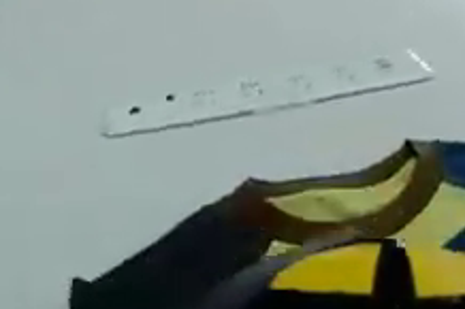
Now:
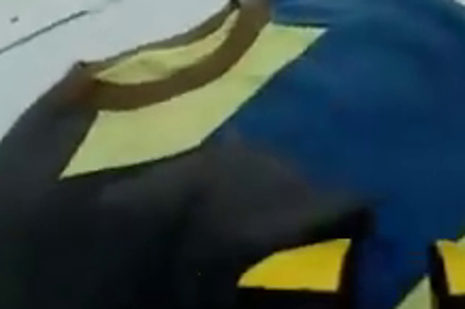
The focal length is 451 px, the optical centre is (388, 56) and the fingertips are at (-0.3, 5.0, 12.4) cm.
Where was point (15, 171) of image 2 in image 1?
[175, 279]
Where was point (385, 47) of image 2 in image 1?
out of view
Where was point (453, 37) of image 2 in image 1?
out of view
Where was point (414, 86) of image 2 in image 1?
out of view
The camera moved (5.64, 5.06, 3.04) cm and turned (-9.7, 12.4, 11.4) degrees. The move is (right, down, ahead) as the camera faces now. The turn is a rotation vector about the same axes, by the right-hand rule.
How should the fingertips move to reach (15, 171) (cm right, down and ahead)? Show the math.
Same point in image 1: (175, 279)
Lens distortion: too large to triangulate
Depth by eye ~ 16.4 cm
Right of the camera ~ -18.9 cm
Down from the camera ~ 5.8 cm
From the fingertips = (right, down, depth) - fingertips = (-18.9, 5.8, 16.4) - (-0.3, 5.0, 12.4) = (-18.6, 0.8, 4.0) cm
Between the fingers? no
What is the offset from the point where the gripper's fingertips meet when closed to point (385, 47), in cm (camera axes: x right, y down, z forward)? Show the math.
Same point in image 1: out of view, so can't triangulate
Depth by eye ~ 25.5 cm
Right of the camera = (x - centre x) * depth / focal length = (385 - 388) * 25.5 / 451 = -0.2 cm
Down from the camera = (y - centre y) * depth / focal length = (47 - 56) * 25.5 / 451 = -0.5 cm
From the fingertips = (right, down, depth) - fingertips = (-0.2, -0.5, 25.5) - (-0.3, 5.0, 12.4) = (0.1, -5.5, 13.1) cm
Between the fingers? no
